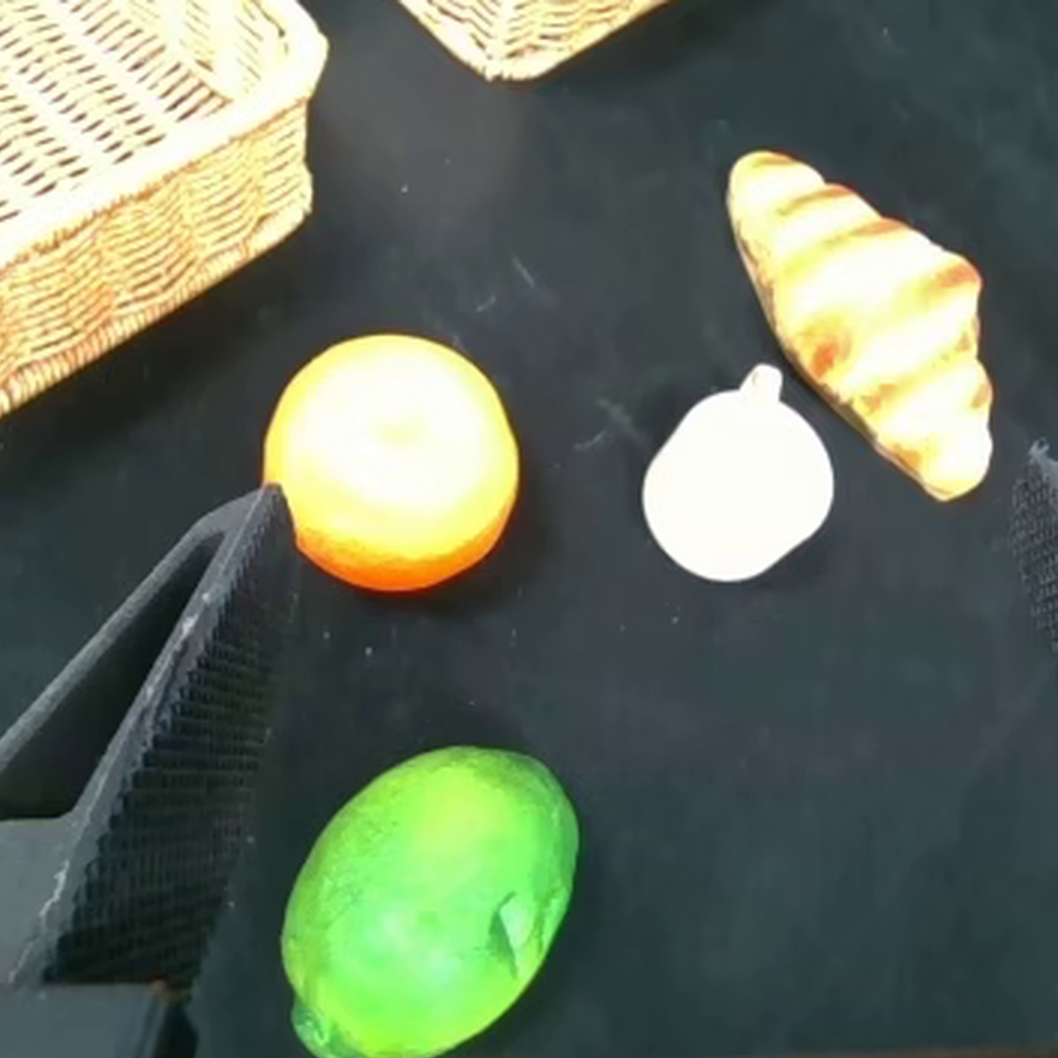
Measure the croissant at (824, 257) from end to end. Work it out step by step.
Actual size ≈ 14.1 cm
Opposite edges: (734, 167), (988, 422)
Size in the image = sqrt((988 - 734)^2 + (422 - 167)^2) = 360 px
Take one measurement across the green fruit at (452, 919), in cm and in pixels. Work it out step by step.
Actual size ≈ 6.1 cm
Opposite edges: (308, 861), (544, 956)
Size in the image = sqrt((544 - 308)^2 + (956 - 861)^2) = 254 px
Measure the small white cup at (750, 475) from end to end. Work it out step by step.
Actual size ≈ 6.1 cm
Opposite edges: (655, 533), (816, 435)
Size in the image = sqrt((816 - 655)^2 + (533 - 435)^2) = 188 px
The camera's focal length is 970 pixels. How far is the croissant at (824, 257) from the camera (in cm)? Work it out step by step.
Depth = focal length * actual size / size in the image = 970 * 14.1 / 360 = 38.0 cm
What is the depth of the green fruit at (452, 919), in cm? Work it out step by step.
Depth = focal length * actual size / size in the image = 970 * 6.1 / 254 = 23.3 cm
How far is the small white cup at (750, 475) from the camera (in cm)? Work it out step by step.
Depth = focal length * actual size / size in the image = 970 * 6.1 / 188 = 31.5 cm
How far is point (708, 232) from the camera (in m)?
0.40
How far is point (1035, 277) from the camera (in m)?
0.44
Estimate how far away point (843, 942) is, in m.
0.29
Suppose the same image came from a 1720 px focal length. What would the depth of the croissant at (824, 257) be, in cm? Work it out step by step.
Depth = focal length * actual size / size in the image = 1720 * 14.1 / 360 = 67.4 cm
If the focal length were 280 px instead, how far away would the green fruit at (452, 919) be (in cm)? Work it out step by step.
Depth = focal length * actual size / size in the image = 280 * 6.1 / 254 = 6.7 cm
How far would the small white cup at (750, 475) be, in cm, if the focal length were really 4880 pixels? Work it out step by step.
Depth = focal length * actual size / size in the image = 4880 * 6.1 / 188 = 158.3 cm
